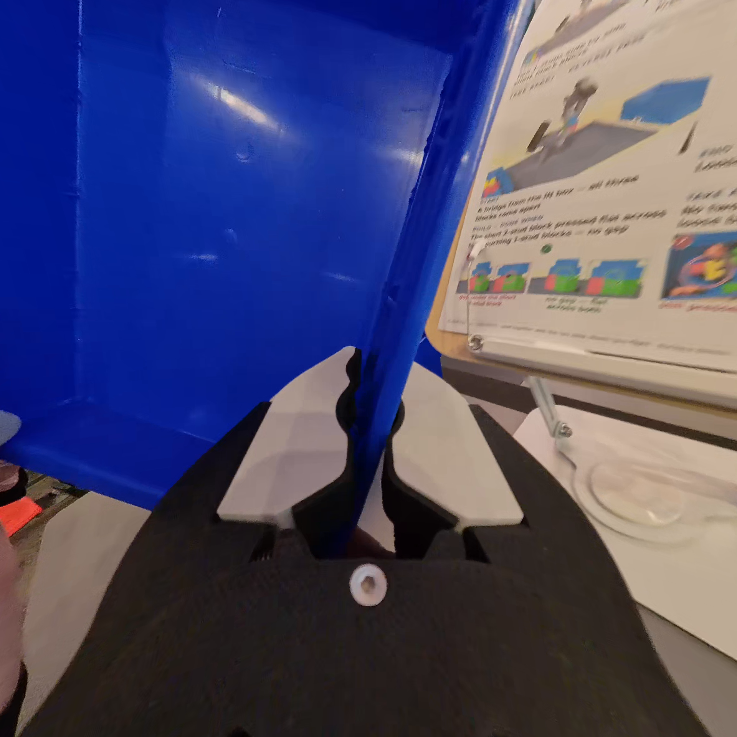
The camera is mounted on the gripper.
Quick one: the bin at (x=223, y=207) nearer the lens than the instruction sheet at (x=598, y=179)? Yes or no? Yes.
How far does the camera sit from the spot at pixel (x=592, y=67)? (in centimeters) Around 21.6 centimetres.
what is distance of the white paper at (x=638, y=558) to the camera
(in centimeters) Around 23.5 centimetres.
How far off is the spot at pixel (x=240, y=220) from whoever took this picture? (in centimeters) Around 16.9 centimetres.
I want to know how far the spot at pixel (x=573, y=461) is from the camera. (in centimeters) Around 31.2 centimetres.
